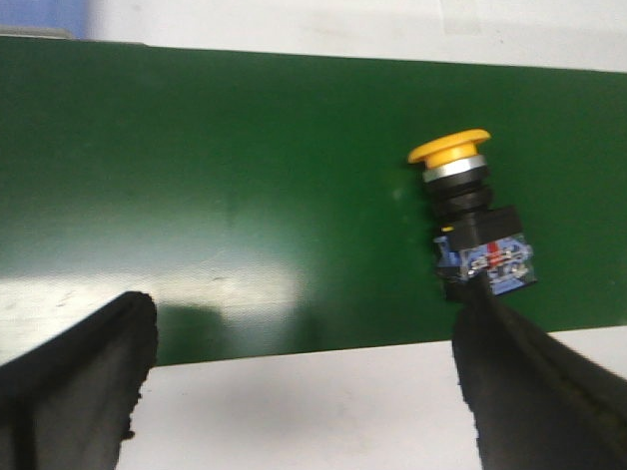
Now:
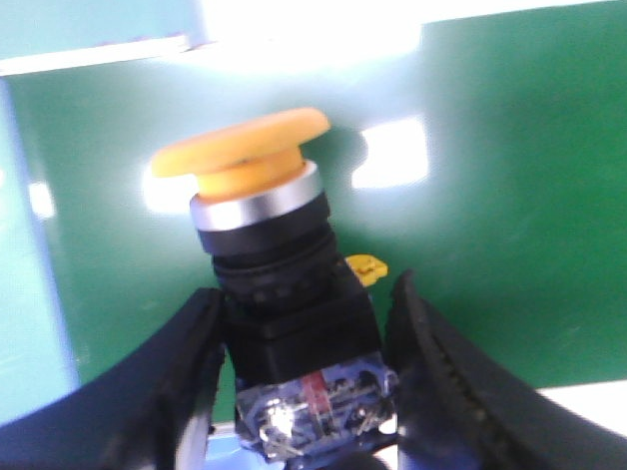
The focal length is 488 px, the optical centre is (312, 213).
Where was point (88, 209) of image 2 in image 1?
out of view
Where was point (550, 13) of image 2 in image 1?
[329, 59]
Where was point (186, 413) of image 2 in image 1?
on the gripper
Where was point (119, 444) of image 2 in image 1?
on the gripper
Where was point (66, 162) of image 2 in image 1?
out of view
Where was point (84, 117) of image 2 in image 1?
out of view
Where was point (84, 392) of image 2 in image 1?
on the gripper
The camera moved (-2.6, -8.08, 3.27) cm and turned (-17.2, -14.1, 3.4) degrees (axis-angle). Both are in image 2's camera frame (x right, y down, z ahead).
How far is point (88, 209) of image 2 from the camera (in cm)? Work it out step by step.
Match in image 1: out of view, so can't triangulate
Depth by eye: about 19.3 cm
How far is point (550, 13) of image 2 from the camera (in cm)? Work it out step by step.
Match in image 1: (329, 59)
Lens distortion: small
Corrected for the turn = (329, 59) rotated by (17.2, 14.1, -3.4) degrees = (451, -142)
Disparity in y = -142 - 13 = -155 px
Pixels from centre = -142 - 213 = -355 px
Depth = (focal length * move down - pixels from centre * move ahead) / disparity = (488 * (-8.08) - (-355) * 3.27) / (-155) = (-3943.04 - (-1160.85)) / (-155) = -2782.19 / (-155) = 17.9 cm
